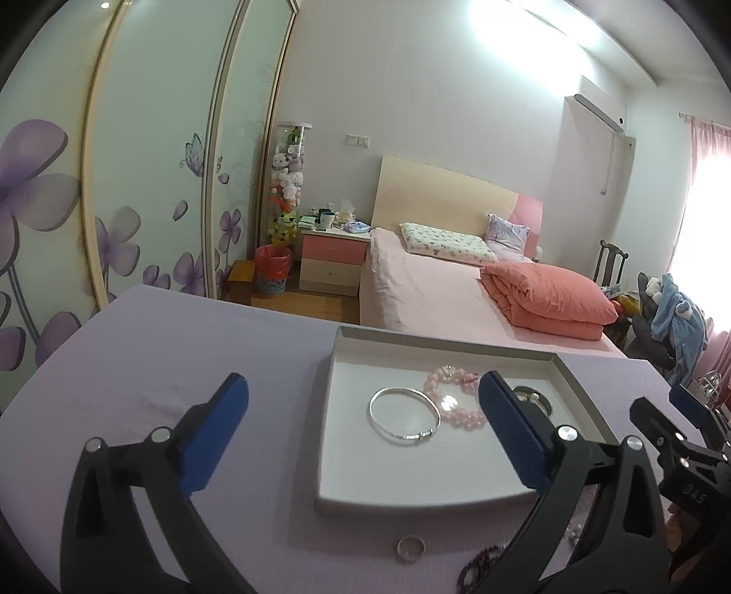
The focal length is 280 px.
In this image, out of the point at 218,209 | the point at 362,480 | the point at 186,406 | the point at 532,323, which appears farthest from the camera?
the point at 218,209

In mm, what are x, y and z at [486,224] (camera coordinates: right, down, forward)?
(990, -603, 2080)

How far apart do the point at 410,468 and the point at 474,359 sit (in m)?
0.182

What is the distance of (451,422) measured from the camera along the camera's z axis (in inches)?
10.12

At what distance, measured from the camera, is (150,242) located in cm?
81.5

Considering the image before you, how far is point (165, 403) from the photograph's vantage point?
0.204m

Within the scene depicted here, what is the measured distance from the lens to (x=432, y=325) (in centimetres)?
103.8

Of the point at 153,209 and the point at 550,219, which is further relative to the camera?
the point at 550,219

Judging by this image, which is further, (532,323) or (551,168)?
(551,168)

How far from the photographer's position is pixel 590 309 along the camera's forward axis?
1057mm

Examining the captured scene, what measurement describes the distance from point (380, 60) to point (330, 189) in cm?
114.1

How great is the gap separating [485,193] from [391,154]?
0.806 meters

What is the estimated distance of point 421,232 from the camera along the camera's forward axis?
1857mm

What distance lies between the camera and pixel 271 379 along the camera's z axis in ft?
0.890

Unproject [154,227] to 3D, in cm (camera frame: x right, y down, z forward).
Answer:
(-79.7, -26.8, 82.3)

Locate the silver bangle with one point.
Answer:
[405,416]

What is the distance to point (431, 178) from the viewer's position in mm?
1942

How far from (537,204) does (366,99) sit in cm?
166.2
